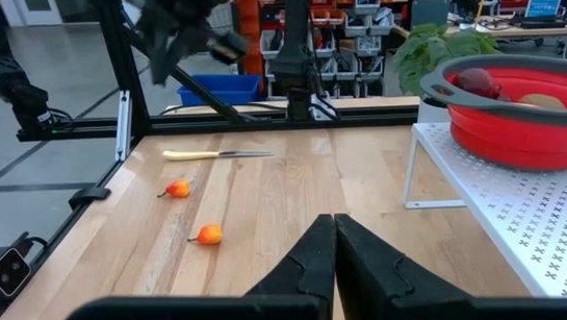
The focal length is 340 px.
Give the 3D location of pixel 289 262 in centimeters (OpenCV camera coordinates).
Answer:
(0.1, 2.2, 7.1)

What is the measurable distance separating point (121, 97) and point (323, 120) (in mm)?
434

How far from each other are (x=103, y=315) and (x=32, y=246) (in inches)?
21.90

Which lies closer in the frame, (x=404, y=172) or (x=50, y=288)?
(x=50, y=288)

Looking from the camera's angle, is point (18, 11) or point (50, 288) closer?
point (50, 288)

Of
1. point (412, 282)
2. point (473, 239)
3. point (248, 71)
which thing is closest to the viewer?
point (412, 282)

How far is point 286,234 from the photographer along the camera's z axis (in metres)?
0.474

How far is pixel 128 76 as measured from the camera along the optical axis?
0.705 m

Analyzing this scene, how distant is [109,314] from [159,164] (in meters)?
0.668

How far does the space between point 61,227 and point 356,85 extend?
7.103 ft

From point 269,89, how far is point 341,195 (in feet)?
6.365

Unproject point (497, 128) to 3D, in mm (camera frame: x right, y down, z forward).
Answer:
(207, -30, 314)

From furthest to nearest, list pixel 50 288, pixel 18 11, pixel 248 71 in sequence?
pixel 18 11 > pixel 248 71 > pixel 50 288

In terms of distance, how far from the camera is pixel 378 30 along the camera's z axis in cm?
214.6

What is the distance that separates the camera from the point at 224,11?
2.549 metres

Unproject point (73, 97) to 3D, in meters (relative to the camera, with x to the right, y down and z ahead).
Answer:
(-1.948, -0.579, 3.191)

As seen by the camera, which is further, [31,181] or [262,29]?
[262,29]

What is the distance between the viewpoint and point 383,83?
244.1 centimetres

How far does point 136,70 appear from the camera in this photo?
721 mm

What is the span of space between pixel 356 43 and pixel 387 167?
72.60 inches

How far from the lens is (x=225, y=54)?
446mm

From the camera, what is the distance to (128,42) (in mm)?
680

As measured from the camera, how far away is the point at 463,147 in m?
0.373
